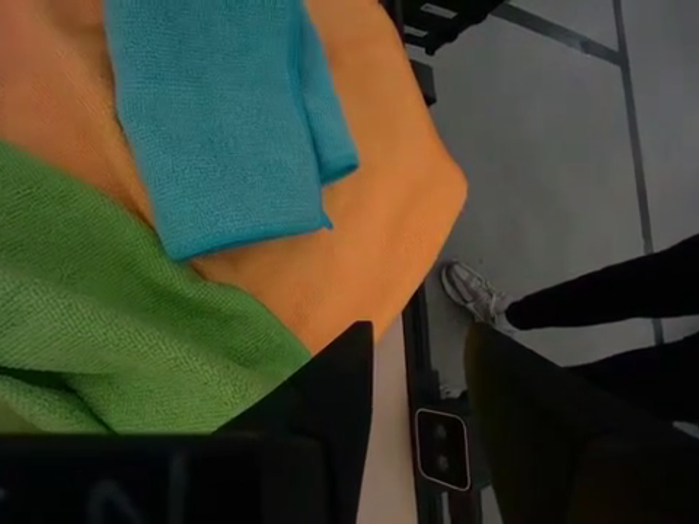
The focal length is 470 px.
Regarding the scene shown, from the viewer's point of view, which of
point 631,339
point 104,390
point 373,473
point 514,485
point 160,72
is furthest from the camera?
point 631,339

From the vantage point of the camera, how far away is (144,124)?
22.4 cm

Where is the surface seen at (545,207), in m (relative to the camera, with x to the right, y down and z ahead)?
(0.685, -0.191, 1.600)

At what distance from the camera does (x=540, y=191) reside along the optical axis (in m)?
1.601

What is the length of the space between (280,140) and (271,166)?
18 mm

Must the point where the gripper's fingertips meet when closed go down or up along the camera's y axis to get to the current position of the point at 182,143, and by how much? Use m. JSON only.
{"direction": "up", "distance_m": 0.077}

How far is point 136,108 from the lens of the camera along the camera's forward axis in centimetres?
22.3

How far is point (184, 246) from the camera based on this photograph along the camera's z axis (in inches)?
8.70

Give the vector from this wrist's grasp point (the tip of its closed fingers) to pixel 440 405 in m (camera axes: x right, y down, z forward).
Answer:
(0.038, 0.067, 0.175)

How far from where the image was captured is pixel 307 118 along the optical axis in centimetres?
26.6

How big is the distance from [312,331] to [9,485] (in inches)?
9.53

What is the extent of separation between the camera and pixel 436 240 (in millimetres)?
318

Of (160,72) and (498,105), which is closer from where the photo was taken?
(160,72)

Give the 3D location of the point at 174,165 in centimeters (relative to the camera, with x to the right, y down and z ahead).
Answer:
(-8.2, -4.5, 22.7)

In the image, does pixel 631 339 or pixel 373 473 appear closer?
pixel 373 473

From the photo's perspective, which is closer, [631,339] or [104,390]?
[104,390]

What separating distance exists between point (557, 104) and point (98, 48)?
1776 mm

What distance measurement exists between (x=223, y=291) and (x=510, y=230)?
141.0 centimetres

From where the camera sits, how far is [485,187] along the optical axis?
1482 millimetres

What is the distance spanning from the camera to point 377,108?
0.313 meters

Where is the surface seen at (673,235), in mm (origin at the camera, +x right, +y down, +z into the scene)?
(1430, -120, 1969)

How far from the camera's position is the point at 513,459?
2.93 inches

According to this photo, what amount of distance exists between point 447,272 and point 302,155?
1.128 metres

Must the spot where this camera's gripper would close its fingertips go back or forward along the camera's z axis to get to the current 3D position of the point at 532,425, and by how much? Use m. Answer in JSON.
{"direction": "back", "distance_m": 0.041}

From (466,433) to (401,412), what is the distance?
0.053 m

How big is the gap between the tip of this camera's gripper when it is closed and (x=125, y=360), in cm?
13.8

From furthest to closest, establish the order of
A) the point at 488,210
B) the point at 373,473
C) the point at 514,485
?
the point at 488,210
the point at 373,473
the point at 514,485
